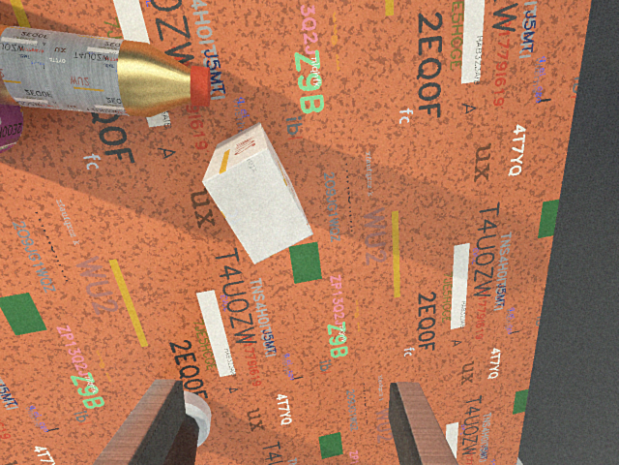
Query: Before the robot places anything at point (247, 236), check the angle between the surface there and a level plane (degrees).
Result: 0
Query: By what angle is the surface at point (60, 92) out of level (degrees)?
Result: 29
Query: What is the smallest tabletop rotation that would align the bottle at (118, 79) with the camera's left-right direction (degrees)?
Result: 6
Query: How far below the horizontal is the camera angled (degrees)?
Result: 66
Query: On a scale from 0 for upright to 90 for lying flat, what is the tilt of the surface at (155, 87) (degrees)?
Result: 63
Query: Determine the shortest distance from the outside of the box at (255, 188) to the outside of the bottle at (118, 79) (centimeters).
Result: 3.2
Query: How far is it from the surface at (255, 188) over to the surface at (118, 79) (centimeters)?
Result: 13.7
